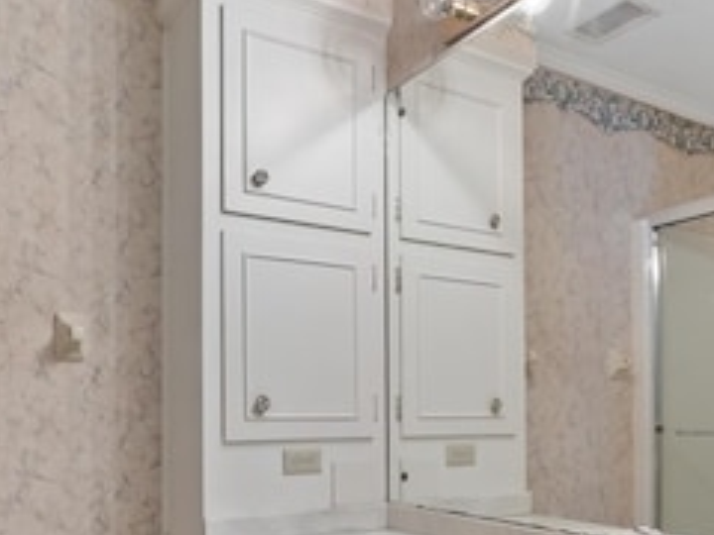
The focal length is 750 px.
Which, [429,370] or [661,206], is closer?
[661,206]

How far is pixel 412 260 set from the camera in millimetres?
1990

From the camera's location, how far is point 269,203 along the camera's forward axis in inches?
76.4

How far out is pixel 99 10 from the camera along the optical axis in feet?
7.14

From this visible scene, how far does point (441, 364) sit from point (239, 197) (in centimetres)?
65

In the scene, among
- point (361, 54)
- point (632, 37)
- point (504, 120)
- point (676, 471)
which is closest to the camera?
point (676, 471)

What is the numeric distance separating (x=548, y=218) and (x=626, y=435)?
517 millimetres

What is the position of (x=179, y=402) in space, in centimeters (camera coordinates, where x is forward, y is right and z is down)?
(193, -45, 36)

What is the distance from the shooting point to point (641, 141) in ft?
4.81

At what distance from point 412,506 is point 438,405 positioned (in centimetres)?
27

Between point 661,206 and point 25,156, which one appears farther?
point 25,156

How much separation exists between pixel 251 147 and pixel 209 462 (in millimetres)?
783

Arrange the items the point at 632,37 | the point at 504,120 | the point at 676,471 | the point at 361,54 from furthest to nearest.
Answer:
the point at 361,54 → the point at 504,120 → the point at 632,37 → the point at 676,471

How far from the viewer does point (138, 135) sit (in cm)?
216

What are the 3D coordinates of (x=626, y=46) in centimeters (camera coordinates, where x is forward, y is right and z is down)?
(154, 53, -42)

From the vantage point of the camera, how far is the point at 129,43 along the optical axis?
7.22 ft

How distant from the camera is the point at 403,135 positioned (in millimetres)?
2102

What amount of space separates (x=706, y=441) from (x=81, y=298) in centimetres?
154

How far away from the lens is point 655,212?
1410mm

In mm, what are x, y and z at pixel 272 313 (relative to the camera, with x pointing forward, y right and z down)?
(1887, -208, 129)

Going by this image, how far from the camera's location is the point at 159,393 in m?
2.06

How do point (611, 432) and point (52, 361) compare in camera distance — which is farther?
point (52, 361)

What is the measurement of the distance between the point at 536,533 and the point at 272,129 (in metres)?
1.18
